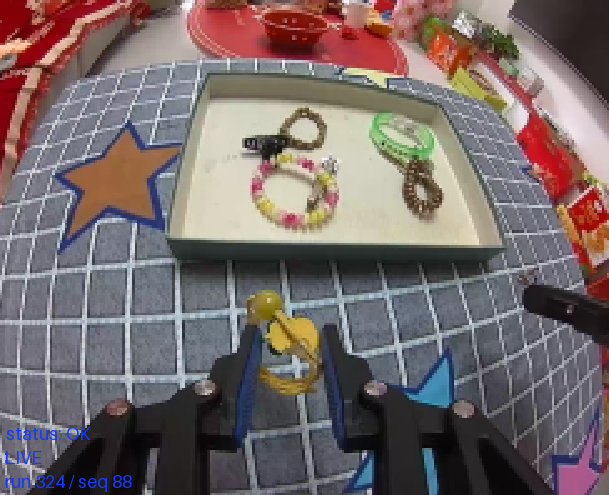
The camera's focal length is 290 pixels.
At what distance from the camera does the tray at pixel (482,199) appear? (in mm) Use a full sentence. The range from the camera to the tray at pixel (482,199) is 261 mm.
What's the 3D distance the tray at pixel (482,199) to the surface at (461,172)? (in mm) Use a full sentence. The tray at pixel (482,199) and the surface at (461,172) are 47 mm apart.
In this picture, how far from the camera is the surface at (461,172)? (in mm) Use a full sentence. The depth of the surface at (461,172) is 291 mm.
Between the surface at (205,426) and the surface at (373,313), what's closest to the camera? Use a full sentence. Of the surface at (205,426) and the surface at (373,313), nearest the camera position is the surface at (205,426).
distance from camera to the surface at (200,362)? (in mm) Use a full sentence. The picture puts the surface at (200,362) at a depth of 172 mm.
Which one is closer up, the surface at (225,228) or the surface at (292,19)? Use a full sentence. Of the surface at (225,228) and the surface at (292,19), the one in front from the camera's view is the surface at (225,228).
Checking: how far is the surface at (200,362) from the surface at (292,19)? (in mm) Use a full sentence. The surface at (200,362) and the surface at (292,19) sit about 834 mm from each other.
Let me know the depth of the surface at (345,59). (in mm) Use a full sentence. The surface at (345,59) lies at roughly 618 mm from the camera.
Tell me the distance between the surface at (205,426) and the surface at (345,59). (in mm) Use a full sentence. The segment joining the surface at (205,426) and the surface at (345,59) has a length of 774 mm.
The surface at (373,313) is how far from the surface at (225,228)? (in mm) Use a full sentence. As the crow flies, the surface at (225,228) to the surface at (373,313) is 129 mm.
